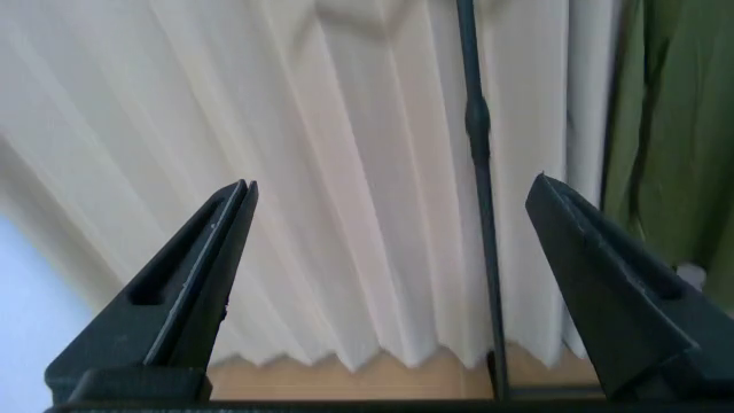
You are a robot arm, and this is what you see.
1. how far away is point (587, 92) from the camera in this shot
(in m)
about 0.622 meters
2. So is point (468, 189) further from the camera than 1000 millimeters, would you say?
no
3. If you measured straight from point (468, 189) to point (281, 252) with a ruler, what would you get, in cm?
about 49.1 centimeters
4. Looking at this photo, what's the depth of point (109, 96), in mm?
about 814 millimeters
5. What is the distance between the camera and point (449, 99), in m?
about 0.685 meters
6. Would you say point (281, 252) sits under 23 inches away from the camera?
no
